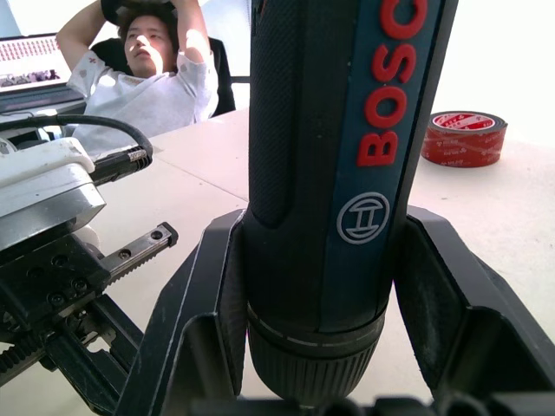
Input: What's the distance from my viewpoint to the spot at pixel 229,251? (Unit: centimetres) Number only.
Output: 7.1
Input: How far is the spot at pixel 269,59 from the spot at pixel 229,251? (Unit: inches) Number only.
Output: 1.5
